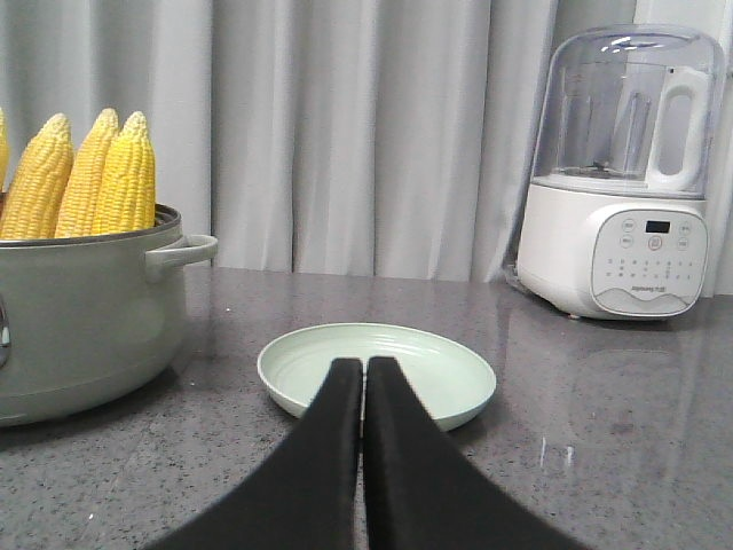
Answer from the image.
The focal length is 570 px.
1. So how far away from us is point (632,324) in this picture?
About 73.9 cm from the camera.
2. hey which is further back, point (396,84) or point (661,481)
Point (396,84).
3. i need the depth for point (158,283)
42.9 cm from the camera.
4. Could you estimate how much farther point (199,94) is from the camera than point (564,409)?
About 32.2 cm further away.
